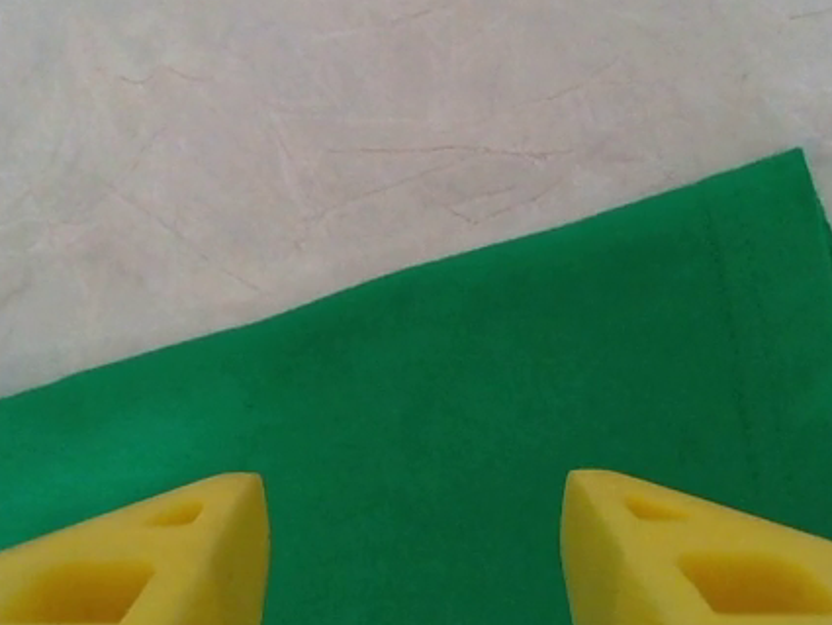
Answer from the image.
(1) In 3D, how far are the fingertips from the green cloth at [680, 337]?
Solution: It measures 0.088 metres.
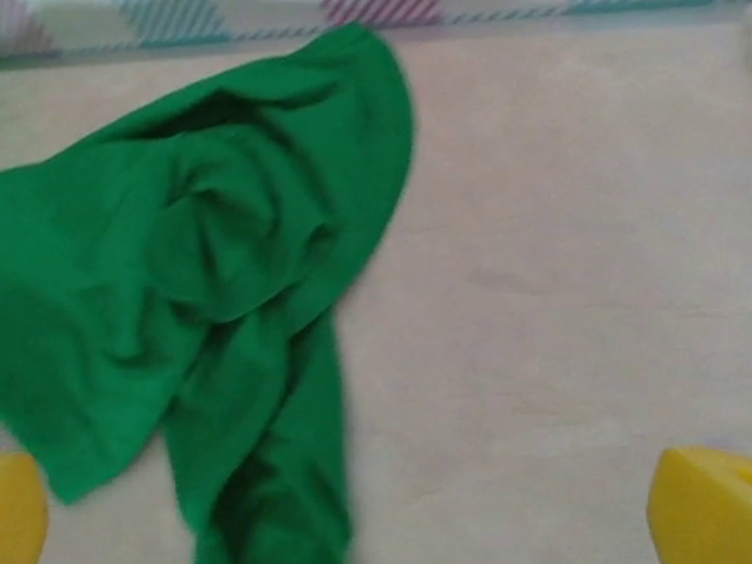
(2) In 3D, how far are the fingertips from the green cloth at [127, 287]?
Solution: It measures 0.276 metres.
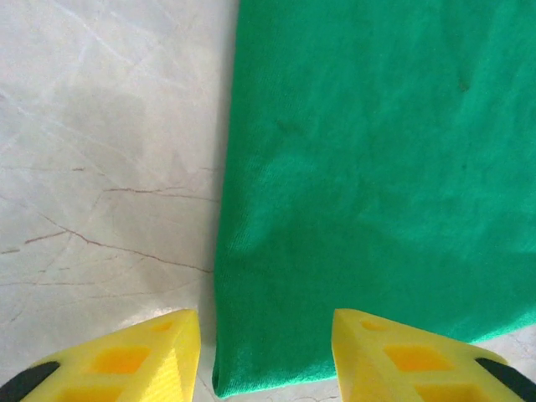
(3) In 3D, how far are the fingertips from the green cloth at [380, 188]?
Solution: It measures 0.075 metres.
